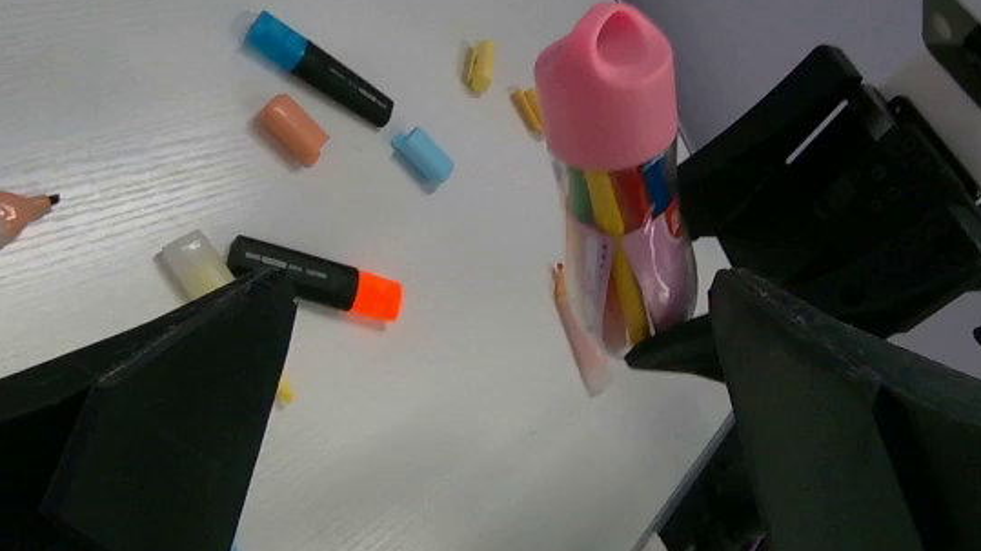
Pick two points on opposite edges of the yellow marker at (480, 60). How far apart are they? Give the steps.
Actual size: about 4.4 cm
Opposite edges: (476, 93), (483, 41)
Size in pixels = sqrt((483 - 476)^2 + (93 - 41)^2) = 52 px
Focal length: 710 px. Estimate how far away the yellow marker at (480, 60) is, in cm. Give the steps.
Depth = focal length * actual size / size in pixels = 710 * 4.4 / 52 = 60.1 cm
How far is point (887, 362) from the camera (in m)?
0.091
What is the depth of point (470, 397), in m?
0.471
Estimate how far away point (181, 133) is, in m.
0.390
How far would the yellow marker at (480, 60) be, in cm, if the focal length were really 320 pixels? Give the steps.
Depth = focal length * actual size / size in pixels = 320 * 4.4 / 52 = 27.1 cm
